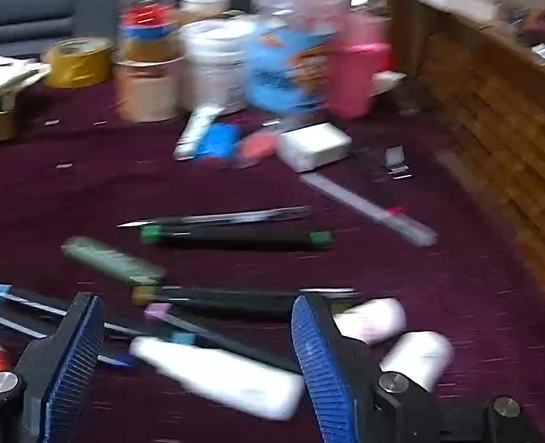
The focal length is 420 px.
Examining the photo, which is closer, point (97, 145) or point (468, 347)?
point (468, 347)

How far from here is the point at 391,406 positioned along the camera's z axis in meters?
0.074

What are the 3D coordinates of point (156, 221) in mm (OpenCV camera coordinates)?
(-98, 0, 339)

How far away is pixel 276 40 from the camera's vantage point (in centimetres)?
42.7

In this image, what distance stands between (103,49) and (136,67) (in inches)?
6.80

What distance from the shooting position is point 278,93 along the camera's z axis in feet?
1.524

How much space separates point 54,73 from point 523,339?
0.659 meters

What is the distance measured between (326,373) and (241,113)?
0.449 metres

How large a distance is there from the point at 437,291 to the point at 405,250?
51 mm

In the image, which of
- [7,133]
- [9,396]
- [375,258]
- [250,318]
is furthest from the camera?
[7,133]

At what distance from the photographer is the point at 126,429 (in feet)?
0.676

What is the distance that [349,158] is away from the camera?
45.9 cm

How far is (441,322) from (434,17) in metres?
1.286

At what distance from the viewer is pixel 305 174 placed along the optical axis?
0.428 metres

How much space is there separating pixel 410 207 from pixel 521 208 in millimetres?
722

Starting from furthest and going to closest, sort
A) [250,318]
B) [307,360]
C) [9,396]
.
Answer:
[250,318] → [307,360] → [9,396]

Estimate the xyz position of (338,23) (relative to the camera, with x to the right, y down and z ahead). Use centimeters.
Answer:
(8.4, -22.3, 43.4)

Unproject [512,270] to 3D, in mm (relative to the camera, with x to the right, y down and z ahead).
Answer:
(222, 46, 331)

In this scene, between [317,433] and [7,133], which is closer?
[317,433]

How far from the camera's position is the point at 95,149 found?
16.15 inches

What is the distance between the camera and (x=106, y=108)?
0.483 meters

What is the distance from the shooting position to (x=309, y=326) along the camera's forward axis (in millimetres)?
106

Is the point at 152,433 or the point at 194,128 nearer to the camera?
the point at 152,433
